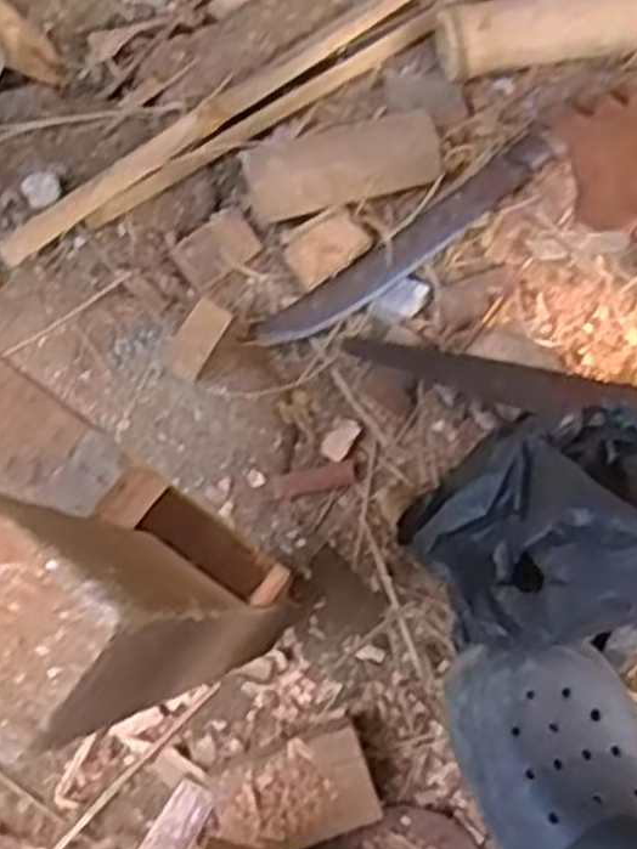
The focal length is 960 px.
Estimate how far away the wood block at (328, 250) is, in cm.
70.8
